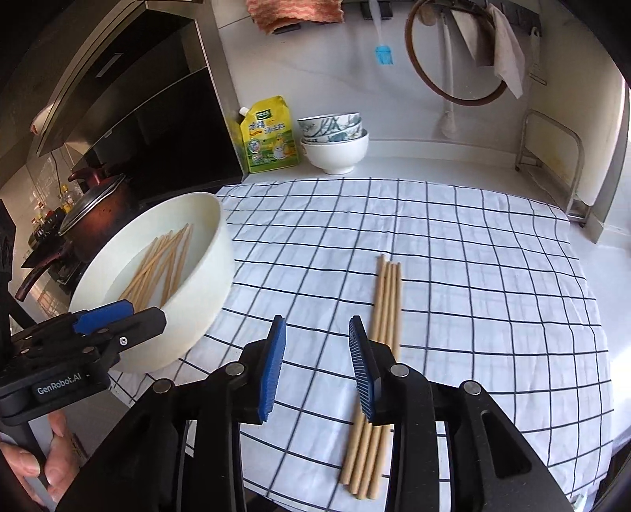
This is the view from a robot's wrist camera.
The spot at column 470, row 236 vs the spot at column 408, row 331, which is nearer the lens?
the spot at column 408, row 331
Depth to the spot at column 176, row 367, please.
roughly 22.0 centimetres
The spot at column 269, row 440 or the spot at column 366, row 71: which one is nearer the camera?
the spot at column 269, row 440
